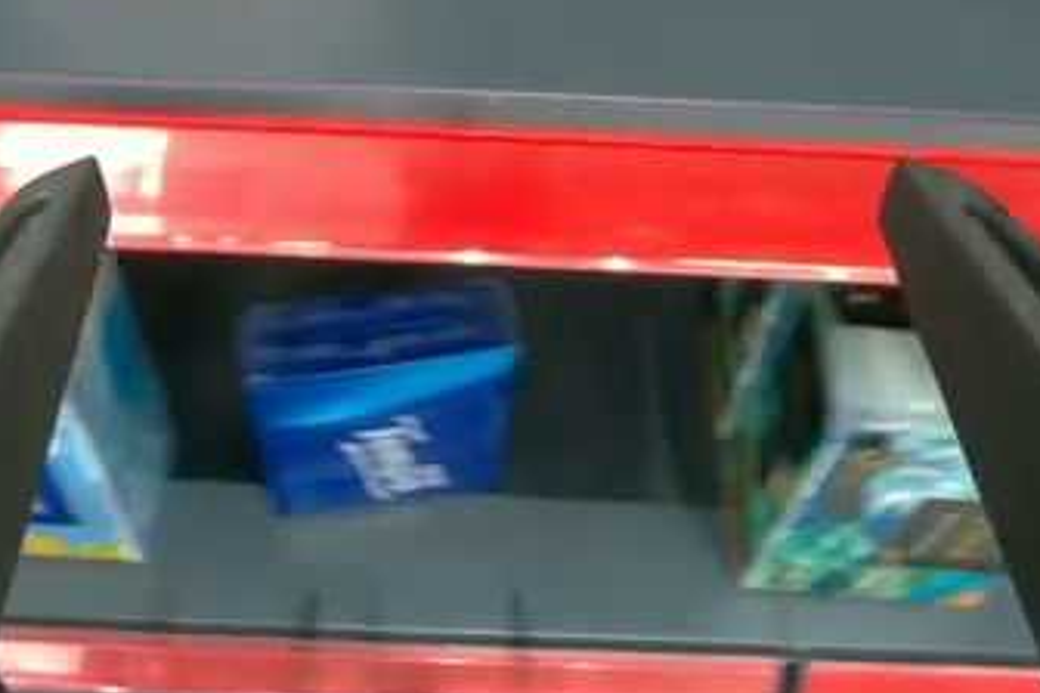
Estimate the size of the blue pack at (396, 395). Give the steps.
Actual span ~ 13.7 cm
Opposite edges: (252, 414), (513, 381)
Span in pixels = sqrt((513 - 252)**2 + (414 - 381)**2) = 263 px
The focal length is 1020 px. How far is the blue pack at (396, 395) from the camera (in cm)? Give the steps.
Depth = focal length * actual span / span in pixels = 1020 * 13.7 / 263 = 53.1 cm
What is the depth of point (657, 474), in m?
0.64
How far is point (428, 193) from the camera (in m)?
0.26
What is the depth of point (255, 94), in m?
0.27
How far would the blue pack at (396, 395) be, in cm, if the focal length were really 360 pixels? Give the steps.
Depth = focal length * actual span / span in pixels = 360 * 13.7 / 263 = 18.8 cm
